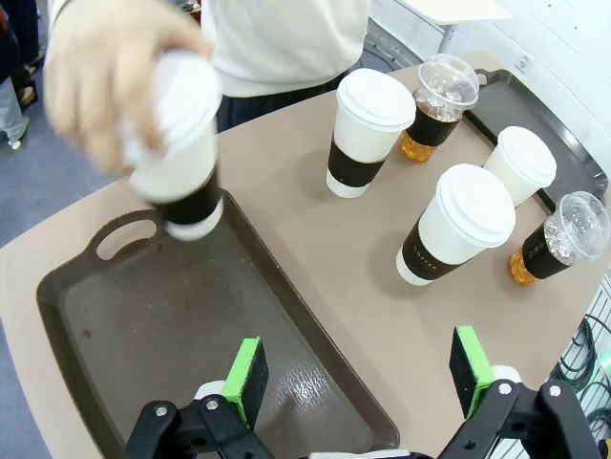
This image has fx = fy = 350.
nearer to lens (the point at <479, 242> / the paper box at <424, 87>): no paper box visible
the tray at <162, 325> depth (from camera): 36.8 centimeters
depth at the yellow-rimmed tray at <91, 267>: no yellow-rimmed tray in view
